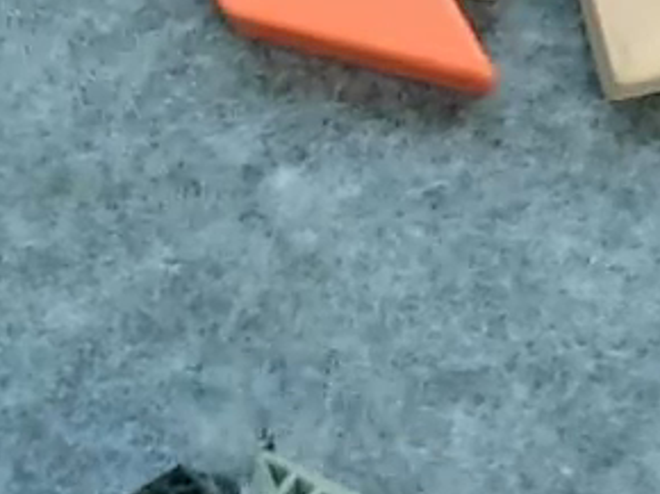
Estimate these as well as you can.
(1) What's the range from the camera to the spot at [515, 351]? Report lengths in mm.
Solution: Approx. 131 mm
(2) Let me know the depth of the spot at [658, 133]. Report lengths in mm.
Solution: Approx. 132 mm
(3) Tell me how far into the scene the spot at [337, 376] sits, measured from the camera. Report lengths in mm.
Solution: Approx. 133 mm
(4) Is the spot at [337, 133] at less than 100 mm from the camera?
Solution: No
(5) Estimate depth: the spot at [397, 465]. Report lengths in mm.
Solution: Approx. 131 mm
(6) How far off is the spot at [419, 310] from whoever took this picture? Report lengths in mm.
Solution: Approx. 133 mm
(7) i need the depth for the spot at [158, 235]
Report lengths in mm.
Solution: Approx. 138 mm
(8) how far is the spot at [397, 465] from the spot at [658, 133] in real life
Report lengths in mm.
Solution: Approx. 53 mm
